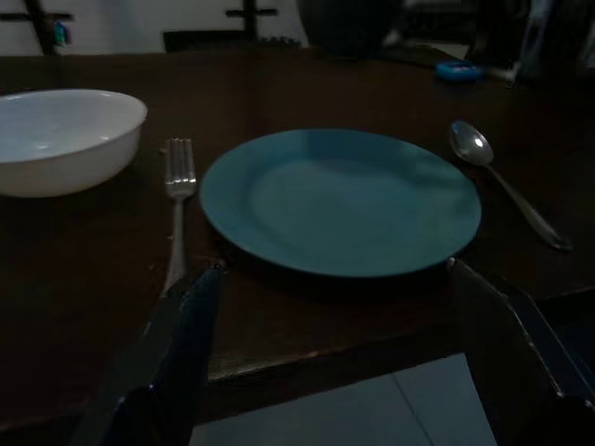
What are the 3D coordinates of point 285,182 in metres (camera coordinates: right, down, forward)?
(-0.015, -0.033, 0.324)

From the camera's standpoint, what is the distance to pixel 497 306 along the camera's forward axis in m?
0.081

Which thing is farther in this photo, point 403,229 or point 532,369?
point 403,229

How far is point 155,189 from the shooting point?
31.0 centimetres

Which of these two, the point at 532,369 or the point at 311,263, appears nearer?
the point at 532,369

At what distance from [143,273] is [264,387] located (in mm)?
101

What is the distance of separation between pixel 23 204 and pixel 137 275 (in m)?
0.134

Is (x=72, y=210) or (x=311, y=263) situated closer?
(x=311, y=263)

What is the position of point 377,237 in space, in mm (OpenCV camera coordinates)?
(52, 12, 265)

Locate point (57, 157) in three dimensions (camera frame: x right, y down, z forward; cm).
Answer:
(-16.6, -4.3, 25.1)

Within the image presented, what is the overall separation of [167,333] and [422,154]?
1.059 ft

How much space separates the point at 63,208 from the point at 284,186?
0.171 m

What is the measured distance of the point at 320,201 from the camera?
0.303 m

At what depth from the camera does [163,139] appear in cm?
39.4

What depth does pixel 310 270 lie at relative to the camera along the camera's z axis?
0.707 ft

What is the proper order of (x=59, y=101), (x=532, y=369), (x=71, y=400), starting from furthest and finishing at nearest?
1. (x=59, y=101)
2. (x=71, y=400)
3. (x=532, y=369)

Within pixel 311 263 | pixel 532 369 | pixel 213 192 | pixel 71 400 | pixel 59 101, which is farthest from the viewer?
pixel 59 101

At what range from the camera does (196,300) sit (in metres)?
0.085

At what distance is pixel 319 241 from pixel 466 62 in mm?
566

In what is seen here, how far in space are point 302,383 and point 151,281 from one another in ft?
0.349

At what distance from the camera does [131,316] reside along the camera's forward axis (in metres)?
0.203

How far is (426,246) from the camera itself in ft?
0.813

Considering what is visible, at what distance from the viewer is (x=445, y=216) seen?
28.2 cm
